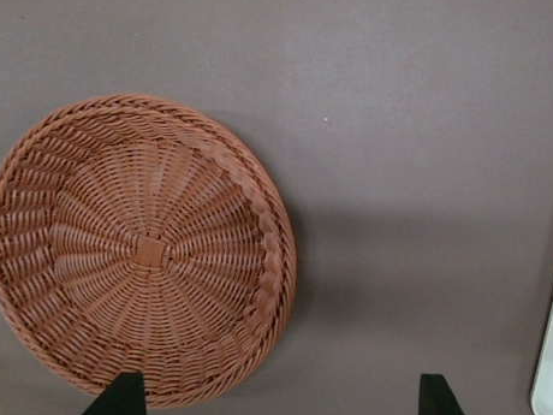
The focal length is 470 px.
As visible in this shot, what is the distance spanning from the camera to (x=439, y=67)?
1.368 ft

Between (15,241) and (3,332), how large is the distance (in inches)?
5.17

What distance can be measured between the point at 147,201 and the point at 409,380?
32.0 centimetres

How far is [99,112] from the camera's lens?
1.365 ft

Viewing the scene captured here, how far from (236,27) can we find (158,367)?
1.114 feet

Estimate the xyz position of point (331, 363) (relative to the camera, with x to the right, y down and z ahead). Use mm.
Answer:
(57, 163, 475)

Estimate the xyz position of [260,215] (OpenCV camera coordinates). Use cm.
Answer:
(-1.4, 0.8, 44.2)

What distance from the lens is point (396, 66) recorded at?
423 mm

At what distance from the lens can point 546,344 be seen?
428 millimetres

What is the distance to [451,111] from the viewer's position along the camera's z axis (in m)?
0.420

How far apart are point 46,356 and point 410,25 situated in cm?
46.1

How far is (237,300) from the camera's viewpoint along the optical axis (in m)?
0.468

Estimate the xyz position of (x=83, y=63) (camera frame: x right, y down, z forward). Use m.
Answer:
(-0.182, -0.137, 0.469)

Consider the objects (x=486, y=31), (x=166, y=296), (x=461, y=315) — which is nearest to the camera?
(x=486, y=31)

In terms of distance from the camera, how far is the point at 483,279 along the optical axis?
43.8 cm

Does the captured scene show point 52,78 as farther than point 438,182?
Yes

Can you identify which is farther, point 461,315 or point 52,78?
point 52,78

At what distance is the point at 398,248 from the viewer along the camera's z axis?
0.446 m

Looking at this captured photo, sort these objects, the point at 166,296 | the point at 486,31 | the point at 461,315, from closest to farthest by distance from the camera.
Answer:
the point at 486,31, the point at 461,315, the point at 166,296

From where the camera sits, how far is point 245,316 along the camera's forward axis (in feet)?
1.519

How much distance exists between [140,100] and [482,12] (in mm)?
308

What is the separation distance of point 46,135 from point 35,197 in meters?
0.072

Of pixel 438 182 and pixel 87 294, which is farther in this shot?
pixel 87 294
